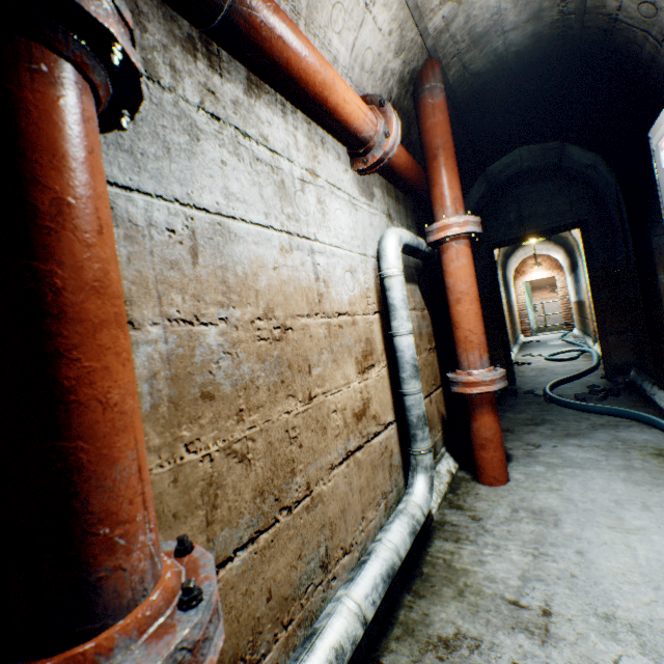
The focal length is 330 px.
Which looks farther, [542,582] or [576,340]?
[576,340]

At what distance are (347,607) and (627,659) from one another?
902 mm

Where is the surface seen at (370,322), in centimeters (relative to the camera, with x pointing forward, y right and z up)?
(185, 22, 5)

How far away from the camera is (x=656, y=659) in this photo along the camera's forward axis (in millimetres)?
1046

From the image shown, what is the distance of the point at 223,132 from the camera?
1.11 meters

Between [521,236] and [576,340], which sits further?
[576,340]

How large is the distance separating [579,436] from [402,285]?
2277mm

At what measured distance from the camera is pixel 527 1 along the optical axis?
210 centimetres

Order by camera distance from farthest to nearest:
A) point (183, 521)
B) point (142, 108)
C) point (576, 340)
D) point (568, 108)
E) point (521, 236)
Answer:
point (576, 340), point (521, 236), point (568, 108), point (142, 108), point (183, 521)

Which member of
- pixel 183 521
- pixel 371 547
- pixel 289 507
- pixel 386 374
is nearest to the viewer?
pixel 183 521

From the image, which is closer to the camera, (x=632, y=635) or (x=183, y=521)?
(x=183, y=521)

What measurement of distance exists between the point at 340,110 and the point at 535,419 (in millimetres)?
3388

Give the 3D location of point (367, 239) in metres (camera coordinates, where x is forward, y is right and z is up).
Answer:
(1.97, 0.21, 0.55)

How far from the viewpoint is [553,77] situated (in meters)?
2.77

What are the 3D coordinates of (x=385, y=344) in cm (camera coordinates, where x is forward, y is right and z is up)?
(197, 32, -8)

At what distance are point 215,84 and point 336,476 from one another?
59.1 inches

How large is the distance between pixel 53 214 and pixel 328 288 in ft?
3.61

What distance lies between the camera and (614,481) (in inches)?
81.2

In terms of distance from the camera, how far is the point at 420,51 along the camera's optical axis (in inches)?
85.8

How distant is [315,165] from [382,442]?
143 centimetres

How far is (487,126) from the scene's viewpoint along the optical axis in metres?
3.38

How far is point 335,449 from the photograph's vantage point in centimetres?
139

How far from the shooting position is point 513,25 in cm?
227
